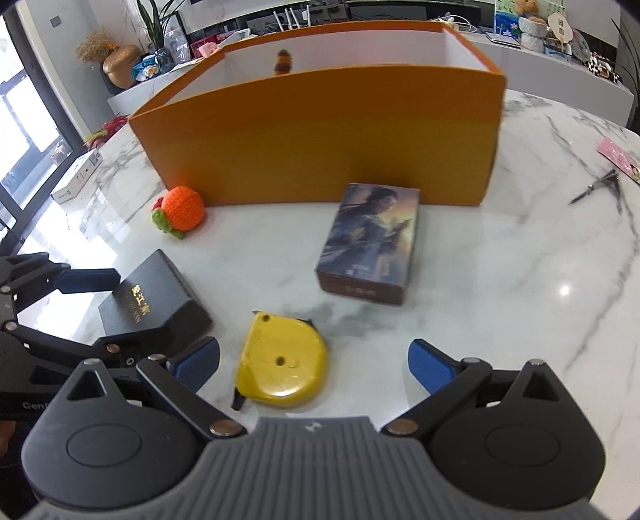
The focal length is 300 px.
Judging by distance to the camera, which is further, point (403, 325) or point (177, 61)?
point (177, 61)

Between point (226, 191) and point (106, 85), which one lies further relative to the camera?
point (106, 85)

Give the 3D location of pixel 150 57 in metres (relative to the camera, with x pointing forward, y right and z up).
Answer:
(1.415, -1.118, 1.433)

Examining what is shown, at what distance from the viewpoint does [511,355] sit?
149mm

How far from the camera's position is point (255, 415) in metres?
0.162

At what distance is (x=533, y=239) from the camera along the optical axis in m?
0.190

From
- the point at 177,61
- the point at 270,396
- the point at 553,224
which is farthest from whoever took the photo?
the point at 177,61

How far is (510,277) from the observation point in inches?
7.03

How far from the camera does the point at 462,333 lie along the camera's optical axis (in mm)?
166

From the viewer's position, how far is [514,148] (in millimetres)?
255

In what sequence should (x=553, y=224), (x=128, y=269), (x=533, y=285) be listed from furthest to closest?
1. (x=128, y=269)
2. (x=553, y=224)
3. (x=533, y=285)

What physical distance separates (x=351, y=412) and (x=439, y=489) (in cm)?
12.5

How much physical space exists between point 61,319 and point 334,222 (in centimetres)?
31.2

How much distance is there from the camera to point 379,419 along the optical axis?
14.8 centimetres

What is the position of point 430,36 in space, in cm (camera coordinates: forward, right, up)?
(25.6, 13.6, 27.7)

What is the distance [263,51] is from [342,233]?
0.976ft

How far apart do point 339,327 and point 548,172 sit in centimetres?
26.6

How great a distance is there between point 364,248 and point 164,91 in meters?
0.253

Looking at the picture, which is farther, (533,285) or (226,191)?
(226,191)

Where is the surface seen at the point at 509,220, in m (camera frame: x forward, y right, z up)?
(0.205, 0.158, 0.040)

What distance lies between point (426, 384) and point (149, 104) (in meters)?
0.308

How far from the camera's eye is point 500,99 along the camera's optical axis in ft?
0.456

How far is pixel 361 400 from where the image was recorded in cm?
15.7
